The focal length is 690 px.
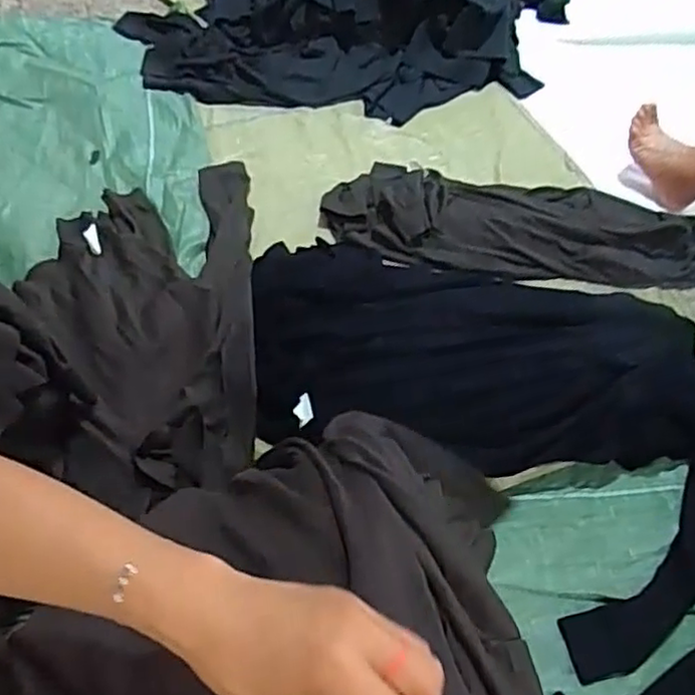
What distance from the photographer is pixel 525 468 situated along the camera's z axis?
0.96 metres

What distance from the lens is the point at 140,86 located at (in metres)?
1.44

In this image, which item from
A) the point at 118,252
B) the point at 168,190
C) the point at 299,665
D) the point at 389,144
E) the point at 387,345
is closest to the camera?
the point at 299,665

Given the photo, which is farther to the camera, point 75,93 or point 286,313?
point 75,93

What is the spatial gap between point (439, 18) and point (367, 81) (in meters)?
0.21

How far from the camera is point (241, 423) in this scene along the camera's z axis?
3.086ft

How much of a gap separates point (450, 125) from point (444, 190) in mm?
203

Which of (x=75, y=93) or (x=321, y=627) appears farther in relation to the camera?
(x=75, y=93)

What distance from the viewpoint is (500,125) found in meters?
1.41

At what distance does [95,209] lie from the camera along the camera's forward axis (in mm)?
1223

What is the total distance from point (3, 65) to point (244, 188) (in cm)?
64.3

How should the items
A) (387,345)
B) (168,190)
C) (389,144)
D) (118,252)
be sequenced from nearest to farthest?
(387,345) < (118,252) < (168,190) < (389,144)

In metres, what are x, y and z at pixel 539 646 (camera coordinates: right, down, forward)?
(0.240, 0.372, 0.826)

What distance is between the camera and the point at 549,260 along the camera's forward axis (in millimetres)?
1209

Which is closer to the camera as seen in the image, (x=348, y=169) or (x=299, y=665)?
(x=299, y=665)

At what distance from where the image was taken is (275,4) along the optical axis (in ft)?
4.86

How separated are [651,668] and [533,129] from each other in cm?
100.1

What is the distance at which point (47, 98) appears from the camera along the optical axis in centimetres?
138.3

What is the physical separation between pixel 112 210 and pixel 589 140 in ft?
3.61

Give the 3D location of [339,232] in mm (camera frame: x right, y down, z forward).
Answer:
(-13, -202, 1227)

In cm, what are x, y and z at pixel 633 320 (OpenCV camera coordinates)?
(42.5, -3.9, 101.0)

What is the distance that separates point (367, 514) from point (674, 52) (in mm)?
1585

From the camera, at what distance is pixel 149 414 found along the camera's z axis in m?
0.95
